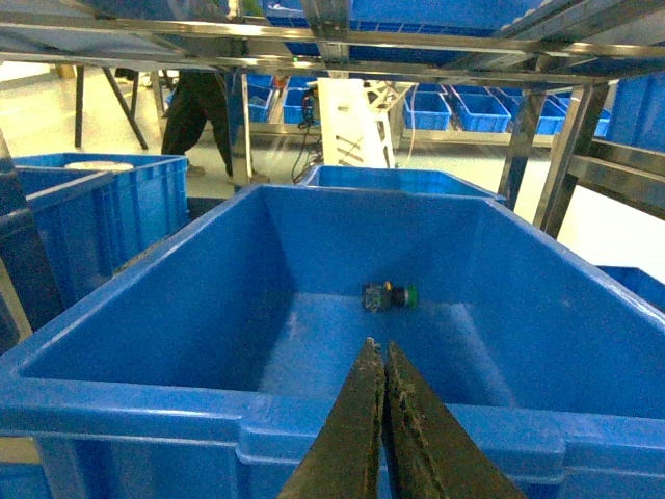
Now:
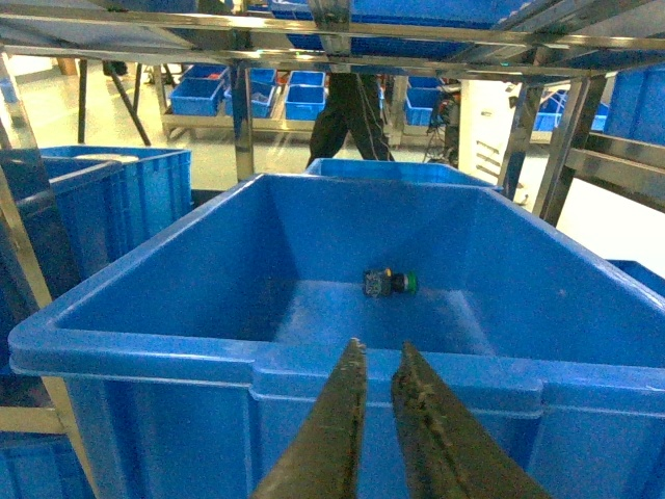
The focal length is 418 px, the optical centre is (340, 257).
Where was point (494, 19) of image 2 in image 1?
[495, 25]
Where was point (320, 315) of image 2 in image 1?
[318, 331]
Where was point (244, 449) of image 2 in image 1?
out of view
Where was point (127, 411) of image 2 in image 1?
[101, 467]
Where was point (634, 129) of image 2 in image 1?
[637, 136]
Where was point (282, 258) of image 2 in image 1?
[278, 270]
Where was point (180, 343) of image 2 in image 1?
[159, 395]
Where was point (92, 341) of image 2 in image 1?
[61, 393]
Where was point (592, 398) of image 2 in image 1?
[620, 460]
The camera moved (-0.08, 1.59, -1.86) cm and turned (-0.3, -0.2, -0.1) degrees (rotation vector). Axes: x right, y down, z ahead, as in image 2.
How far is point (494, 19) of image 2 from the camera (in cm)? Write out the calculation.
Match in image 1: (495, 25)
Lens distortion: small
Without the rotation = (495, 25) rotated by (0.3, 0.2, 0.1) degrees = (498, 22)
Disparity in x = 498 - 494 = 4 px, too small to triangulate
Depth by eye ~ 56.6 cm
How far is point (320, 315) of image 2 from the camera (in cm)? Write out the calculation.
Match in image 1: (318, 331)
Lens distortion: small
Without the rotation = (318, 331) rotated by (0.3, 0.2, 0.1) degrees = (319, 329)
Disparity in y = 329 - 315 = 14 px
Pixels from centre = 329 - 257 = 72 px
Depth = (focal length * move down - pixels from centre * move ahead) / disparity = (418 * 1.59 - 72 * (-1.86)) / 14 = (664.62 - (-133.92)) / 14 = 798.54 / 14 = 57.0 cm
